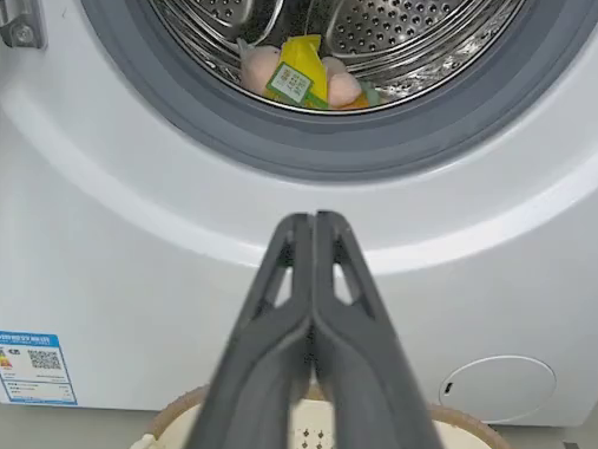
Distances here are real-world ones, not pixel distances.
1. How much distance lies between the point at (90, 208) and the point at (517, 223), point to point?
about 32.8 centimeters
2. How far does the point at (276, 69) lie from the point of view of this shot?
about 52.9 centimeters
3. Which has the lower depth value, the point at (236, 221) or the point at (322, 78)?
the point at (236, 221)
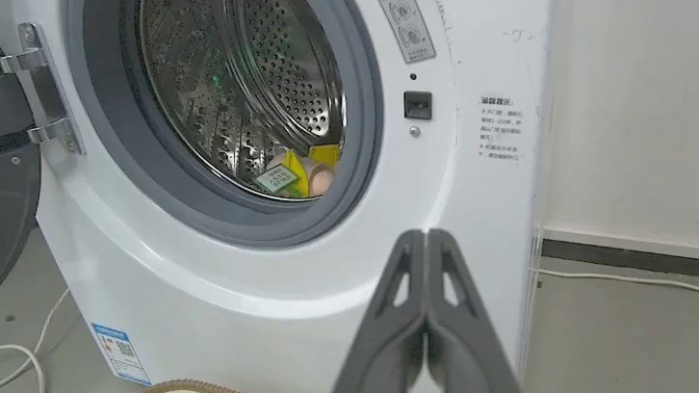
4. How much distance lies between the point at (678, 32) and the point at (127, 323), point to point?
about 92.7 centimeters
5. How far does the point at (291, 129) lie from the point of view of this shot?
about 80.1 centimeters
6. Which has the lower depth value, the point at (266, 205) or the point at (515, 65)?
the point at (515, 65)
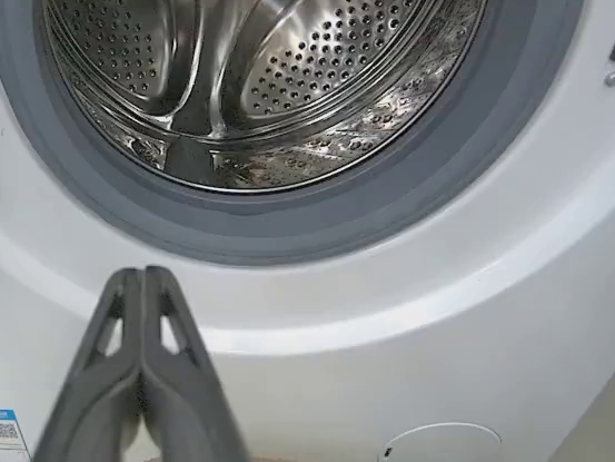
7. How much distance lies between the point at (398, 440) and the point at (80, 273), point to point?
about 34.6 centimeters
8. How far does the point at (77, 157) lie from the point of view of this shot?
about 35.0 centimeters
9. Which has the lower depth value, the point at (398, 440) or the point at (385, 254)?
the point at (385, 254)
